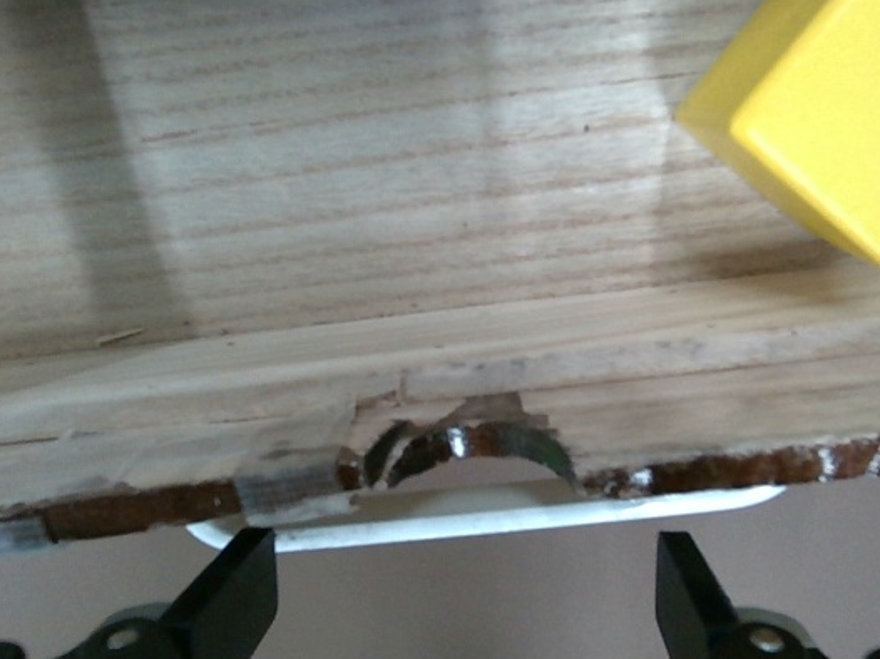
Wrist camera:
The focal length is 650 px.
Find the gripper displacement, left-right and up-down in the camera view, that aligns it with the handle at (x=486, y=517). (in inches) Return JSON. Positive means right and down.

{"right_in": 0.2, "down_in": -0.4}

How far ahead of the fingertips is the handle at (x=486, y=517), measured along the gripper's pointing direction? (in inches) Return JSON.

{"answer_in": 0.3}

